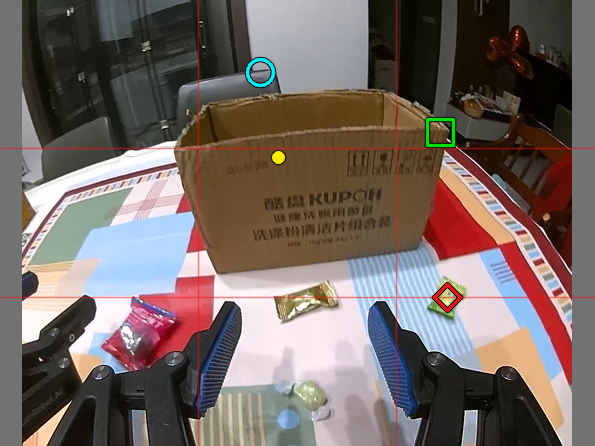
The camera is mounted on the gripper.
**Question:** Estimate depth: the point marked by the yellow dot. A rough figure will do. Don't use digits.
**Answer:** Twenty centimetres

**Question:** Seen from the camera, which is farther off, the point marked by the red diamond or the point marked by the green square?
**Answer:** The point marked by the red diamond

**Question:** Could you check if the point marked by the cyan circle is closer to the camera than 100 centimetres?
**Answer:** Yes

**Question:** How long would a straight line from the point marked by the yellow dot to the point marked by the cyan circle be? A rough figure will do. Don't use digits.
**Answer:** Eighty centimetres

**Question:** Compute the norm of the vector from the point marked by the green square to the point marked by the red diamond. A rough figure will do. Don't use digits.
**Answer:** Sixteen centimetres

